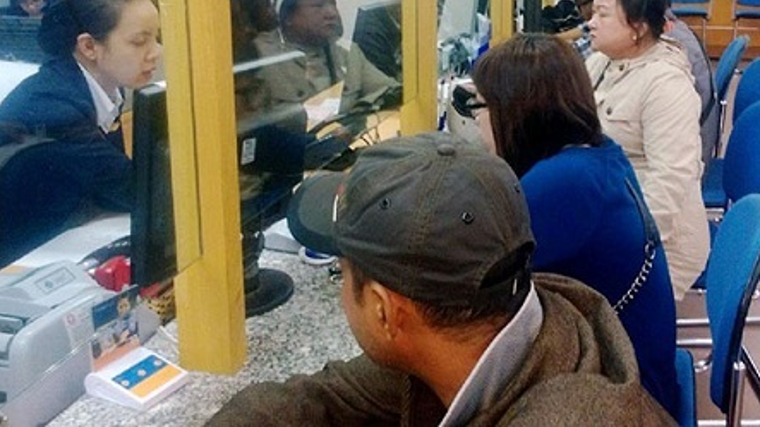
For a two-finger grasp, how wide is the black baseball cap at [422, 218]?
0.18 m

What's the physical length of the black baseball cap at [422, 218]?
0.27 m

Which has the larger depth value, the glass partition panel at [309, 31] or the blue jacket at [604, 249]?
the glass partition panel

